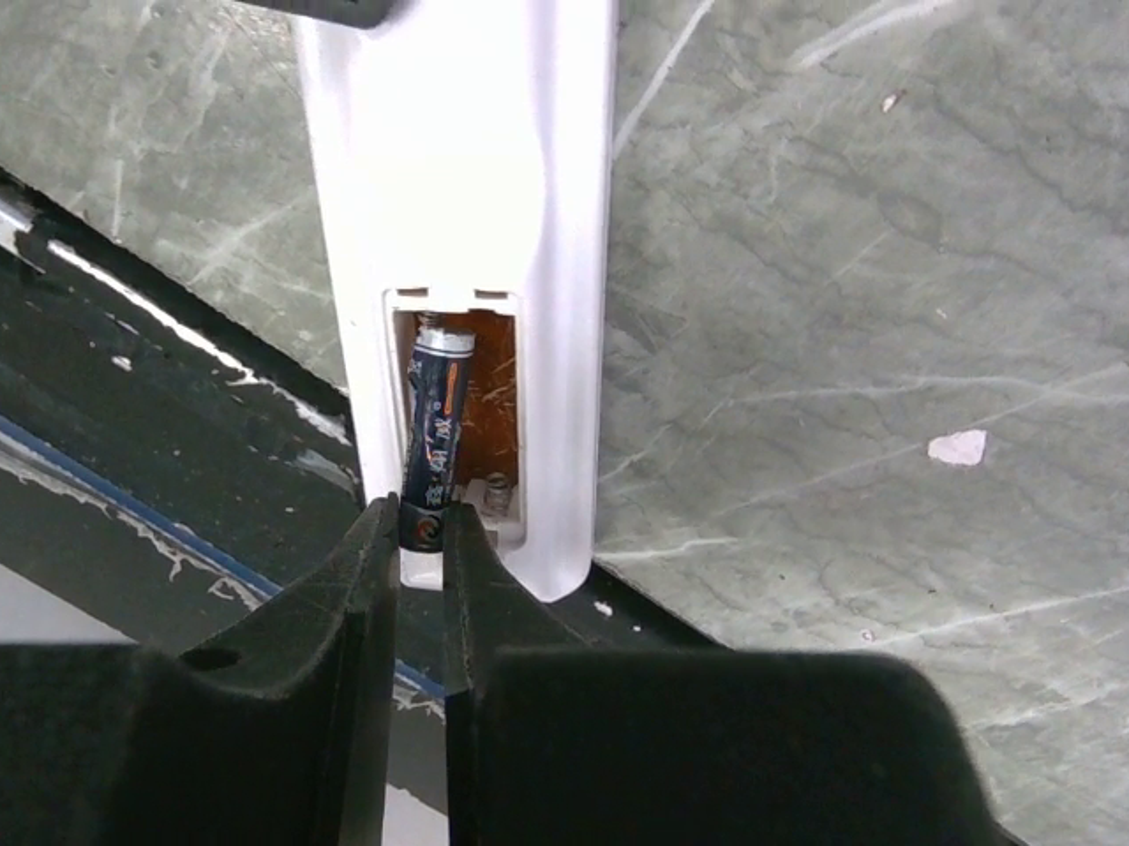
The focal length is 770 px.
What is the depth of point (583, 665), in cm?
3.3
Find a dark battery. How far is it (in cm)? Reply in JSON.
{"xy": [447, 344], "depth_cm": 13.1}
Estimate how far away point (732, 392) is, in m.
0.151
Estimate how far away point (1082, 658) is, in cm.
16.8
